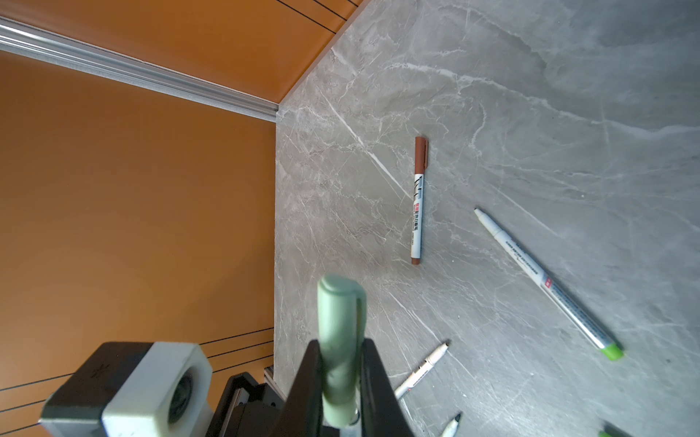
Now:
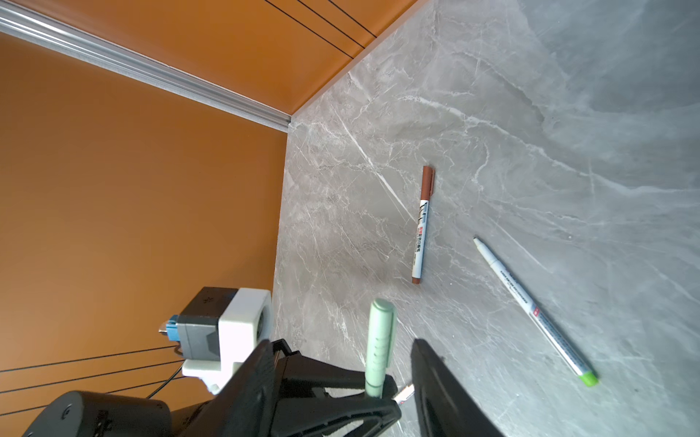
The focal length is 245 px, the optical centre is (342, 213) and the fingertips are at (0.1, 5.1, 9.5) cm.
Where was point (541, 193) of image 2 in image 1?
[547, 150]
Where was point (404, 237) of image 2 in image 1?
[400, 216]
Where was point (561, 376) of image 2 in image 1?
[580, 351]
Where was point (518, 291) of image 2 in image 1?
[526, 262]
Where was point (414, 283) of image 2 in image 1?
[414, 264]
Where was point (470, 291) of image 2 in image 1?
[474, 266]
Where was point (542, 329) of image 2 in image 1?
[556, 301]
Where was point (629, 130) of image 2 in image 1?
[648, 63]
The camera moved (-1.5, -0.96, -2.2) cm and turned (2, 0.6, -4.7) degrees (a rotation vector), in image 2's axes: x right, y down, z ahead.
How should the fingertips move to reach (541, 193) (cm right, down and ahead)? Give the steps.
In image 1: (547, 150)
Lens distortion: small, but non-square pixels can throw off triangulation
Depth ≈ 22.3 cm
Right of the camera = (x - centre x) × depth / focal length = (541 - 342) × 22.3 / 245 = 18.1 cm
Down from the camera = (y - centre y) × depth / focal length = (193 - 213) × 22.3 / 245 = -1.8 cm
From the fingertips = (right, down, depth) - fingertips = (18.1, -1.8, 22.3) - (0.1, 5.1, 9.5) = (18.0, -6.9, 12.8) cm
If I closed now, would that point be between the fingertips? no
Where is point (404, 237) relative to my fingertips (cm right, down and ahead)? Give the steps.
In image 1: (400, 216)
Lens distortion: small
With the camera's turn undone = (400, 216) rotated by (-2, -0.6, 4.7) degrees = (397, 229)
Parallax in y = 229 - 237 = -8 px, too small to triangulate
Depth ≈ 34.1 cm
Right of the camera ≈ 8.6 cm
Down from the camera ≈ 3.1 cm
From the fingertips = (right, down, depth) - fingertips = (8.6, 3.1, 34.1) - (0.1, 5.1, 9.5) = (8.5, -2.0, 24.6) cm
If I closed now, would that point be between the fingertips? no
